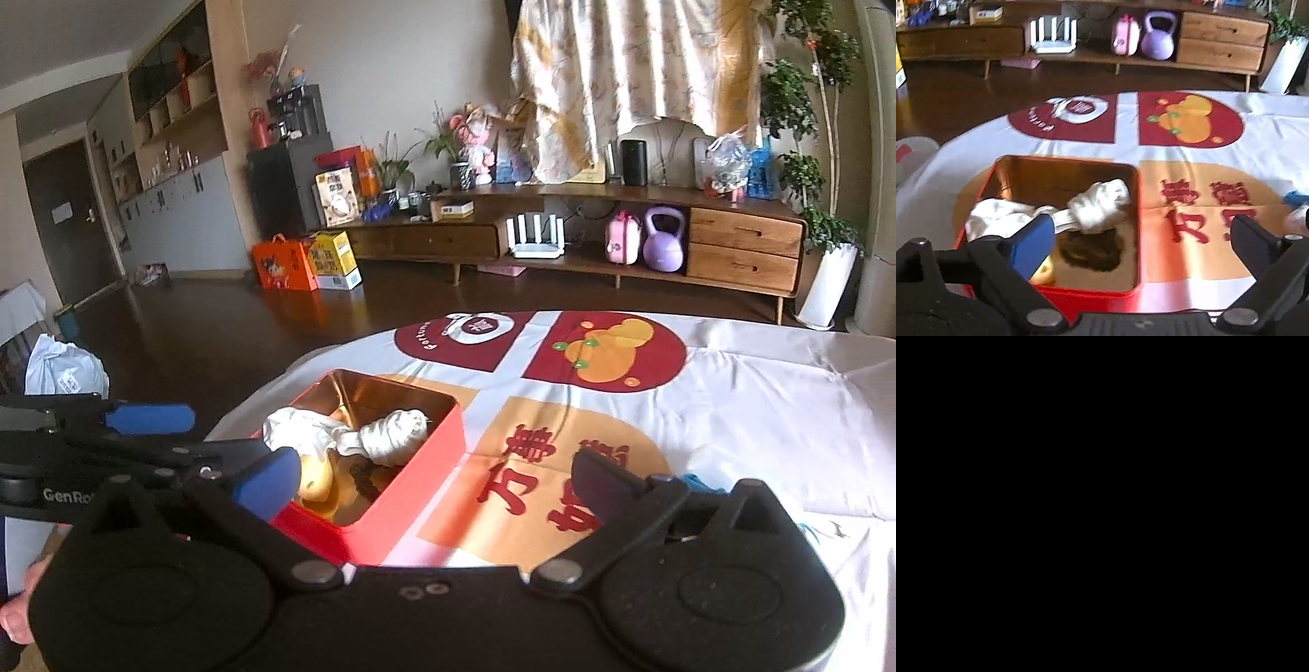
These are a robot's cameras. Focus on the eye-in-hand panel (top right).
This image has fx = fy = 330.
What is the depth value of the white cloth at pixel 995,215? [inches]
12.9

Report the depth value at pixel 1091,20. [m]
1.906

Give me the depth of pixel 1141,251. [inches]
11.9

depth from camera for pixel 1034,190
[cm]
44.6

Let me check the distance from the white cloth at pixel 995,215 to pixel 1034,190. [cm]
12.1

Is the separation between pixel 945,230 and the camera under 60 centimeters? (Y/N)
Y.

